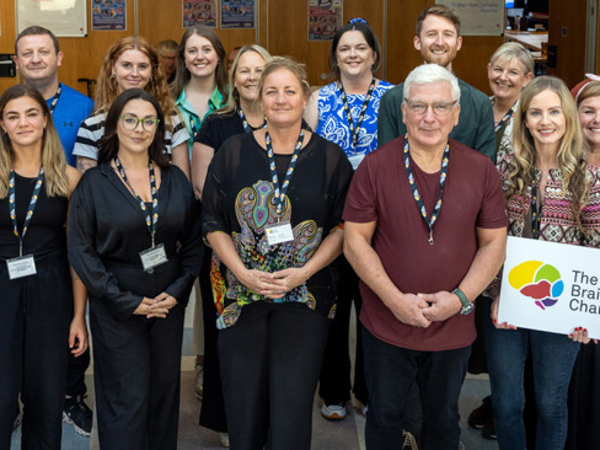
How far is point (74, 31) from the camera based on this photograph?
28.6ft

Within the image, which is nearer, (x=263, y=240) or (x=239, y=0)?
(x=263, y=240)

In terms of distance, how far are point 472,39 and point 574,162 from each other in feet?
20.7

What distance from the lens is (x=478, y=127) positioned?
360 centimetres

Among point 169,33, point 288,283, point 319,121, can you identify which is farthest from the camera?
point 169,33

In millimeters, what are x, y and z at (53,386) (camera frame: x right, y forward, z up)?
(-848, 3239, -556)

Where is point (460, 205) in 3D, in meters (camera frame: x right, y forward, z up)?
(0.49, 2.91, 0.06)

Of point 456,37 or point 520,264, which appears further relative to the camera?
point 456,37

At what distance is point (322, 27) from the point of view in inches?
354

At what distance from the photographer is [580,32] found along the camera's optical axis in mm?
8936

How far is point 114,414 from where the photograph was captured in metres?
3.20

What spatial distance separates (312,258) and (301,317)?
0.21 metres

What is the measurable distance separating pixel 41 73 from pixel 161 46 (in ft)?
10.8

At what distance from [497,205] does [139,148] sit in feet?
3.80

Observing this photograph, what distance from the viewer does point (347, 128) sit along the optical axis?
3723 millimetres

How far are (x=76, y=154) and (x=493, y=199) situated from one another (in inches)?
64.4

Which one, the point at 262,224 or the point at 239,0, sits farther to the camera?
the point at 239,0

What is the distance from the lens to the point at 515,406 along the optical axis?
3246 mm

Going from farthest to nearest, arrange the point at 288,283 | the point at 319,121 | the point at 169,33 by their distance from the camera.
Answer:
the point at 169,33, the point at 319,121, the point at 288,283

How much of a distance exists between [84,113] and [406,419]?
1869 millimetres

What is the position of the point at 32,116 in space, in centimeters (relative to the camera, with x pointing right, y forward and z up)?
(-89, 313, 36)

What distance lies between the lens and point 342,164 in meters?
3.14

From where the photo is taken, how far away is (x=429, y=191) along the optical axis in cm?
293
